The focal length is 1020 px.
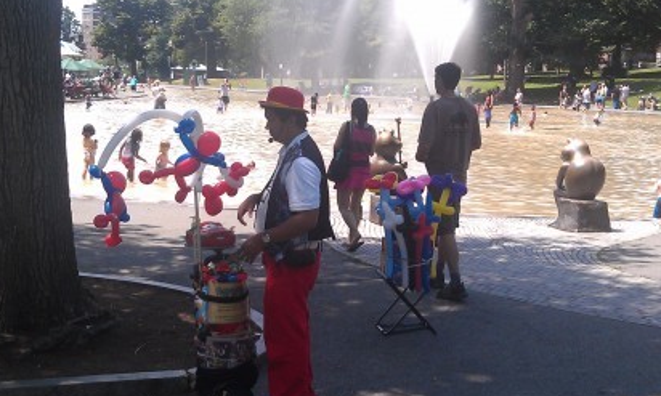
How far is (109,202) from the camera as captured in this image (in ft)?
23.3

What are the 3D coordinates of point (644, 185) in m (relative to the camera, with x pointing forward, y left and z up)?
(21.98, -6.74, 0.28)

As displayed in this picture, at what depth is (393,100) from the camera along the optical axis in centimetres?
6524

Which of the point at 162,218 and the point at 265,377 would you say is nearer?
the point at 265,377

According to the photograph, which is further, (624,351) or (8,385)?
(624,351)

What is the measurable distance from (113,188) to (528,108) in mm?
56792

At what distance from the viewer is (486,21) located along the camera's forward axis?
217ft

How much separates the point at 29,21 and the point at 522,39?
198 feet

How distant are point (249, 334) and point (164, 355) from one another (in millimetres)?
1325

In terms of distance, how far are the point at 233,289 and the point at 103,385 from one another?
115 cm

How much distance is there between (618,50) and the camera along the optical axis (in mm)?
76923

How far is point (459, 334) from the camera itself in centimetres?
762

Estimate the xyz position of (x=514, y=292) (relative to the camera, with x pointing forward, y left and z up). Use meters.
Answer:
(9.08, -1.63, -0.84)

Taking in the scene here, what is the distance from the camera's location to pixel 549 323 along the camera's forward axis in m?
7.95

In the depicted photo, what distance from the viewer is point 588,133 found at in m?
40.3

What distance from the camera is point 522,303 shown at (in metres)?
8.62

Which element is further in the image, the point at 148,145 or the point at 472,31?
the point at 472,31

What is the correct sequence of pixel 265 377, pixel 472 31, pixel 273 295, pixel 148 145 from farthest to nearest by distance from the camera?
pixel 472 31 → pixel 148 145 → pixel 265 377 → pixel 273 295

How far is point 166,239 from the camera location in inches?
471

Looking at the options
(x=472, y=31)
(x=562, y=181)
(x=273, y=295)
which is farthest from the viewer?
(x=472, y=31)

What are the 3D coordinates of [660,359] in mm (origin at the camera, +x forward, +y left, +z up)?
(6970, -2236, -1098)

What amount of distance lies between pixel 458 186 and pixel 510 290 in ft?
4.96

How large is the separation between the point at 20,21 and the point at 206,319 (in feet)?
8.04
